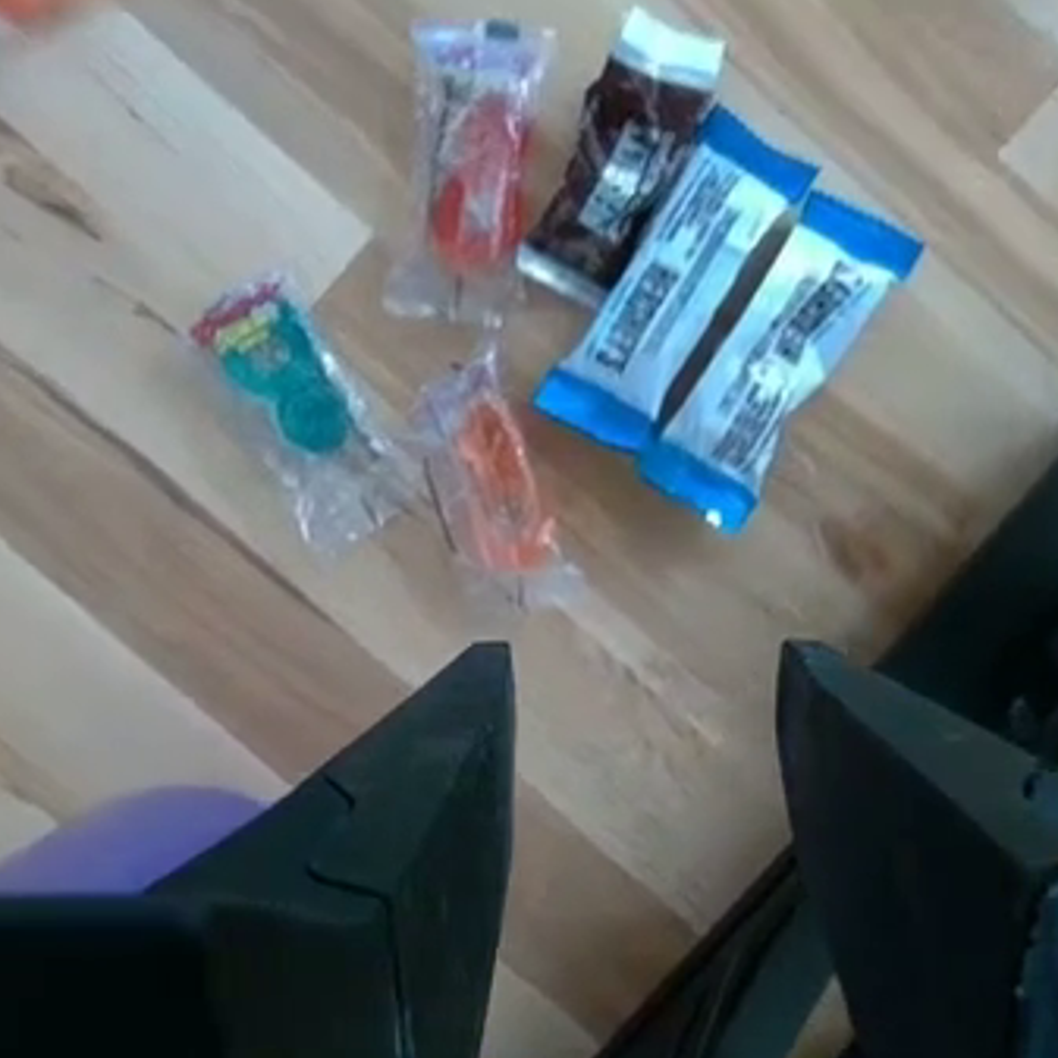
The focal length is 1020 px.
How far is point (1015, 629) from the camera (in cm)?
26.5
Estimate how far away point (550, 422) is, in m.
0.28
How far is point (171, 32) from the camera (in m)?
0.27
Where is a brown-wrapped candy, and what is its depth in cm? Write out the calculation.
Location: (648, 105)
Endpoints: (551, 286), (683, 32)
Size in the image = √((683 − 551)² + (286 − 32)²) = 286 px
True size ≈ 7.3 cm
Distance from the camera = focal length × true size ÷ size in the image = 1020 × 7.3 ÷ 286 = 26.0 cm
